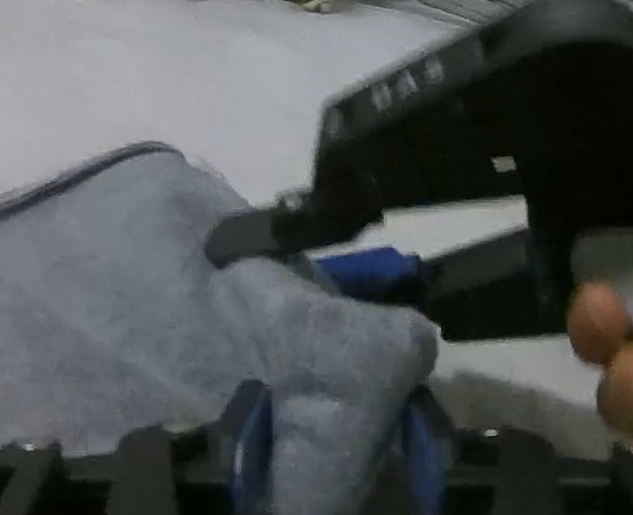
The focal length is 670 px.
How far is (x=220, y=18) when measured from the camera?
0.805 m

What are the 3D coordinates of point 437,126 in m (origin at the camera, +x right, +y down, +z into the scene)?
(0.026, -0.028, 0.138)

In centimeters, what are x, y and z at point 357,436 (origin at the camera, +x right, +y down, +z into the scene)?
(0.8, 3.6, 13.2)

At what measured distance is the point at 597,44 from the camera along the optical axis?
0.113 m

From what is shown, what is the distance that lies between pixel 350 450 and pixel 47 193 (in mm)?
146

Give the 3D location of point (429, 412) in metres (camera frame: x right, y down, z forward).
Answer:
(0.022, 0.030, 0.126)

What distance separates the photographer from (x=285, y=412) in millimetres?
136

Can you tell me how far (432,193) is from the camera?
15.7cm

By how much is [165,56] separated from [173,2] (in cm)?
29.0

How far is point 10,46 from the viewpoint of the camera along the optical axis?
23.21 inches

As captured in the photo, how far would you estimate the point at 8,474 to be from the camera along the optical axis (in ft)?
0.284

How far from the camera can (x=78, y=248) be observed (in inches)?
7.71

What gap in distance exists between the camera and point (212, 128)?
47.1cm

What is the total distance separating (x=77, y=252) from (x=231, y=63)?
0.470 meters

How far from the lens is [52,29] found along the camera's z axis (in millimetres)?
663
